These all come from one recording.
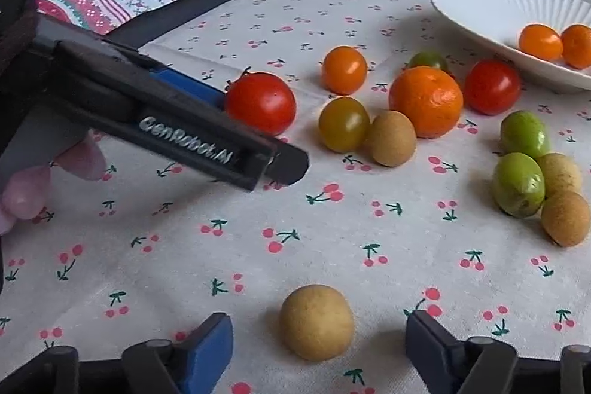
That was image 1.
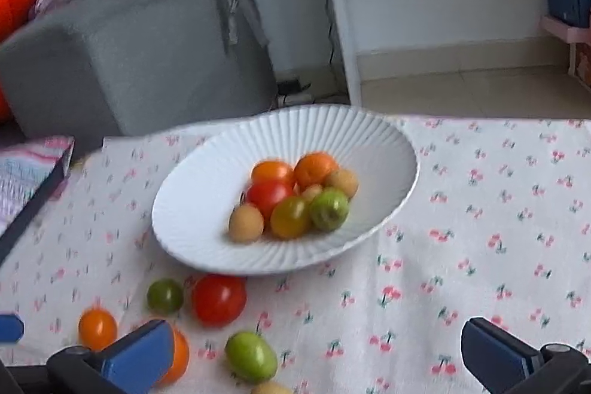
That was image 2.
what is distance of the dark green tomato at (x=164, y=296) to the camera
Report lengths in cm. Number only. 29.6
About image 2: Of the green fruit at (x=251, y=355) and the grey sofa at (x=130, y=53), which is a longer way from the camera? grey sofa
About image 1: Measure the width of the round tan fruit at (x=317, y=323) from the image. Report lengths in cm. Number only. 2.6
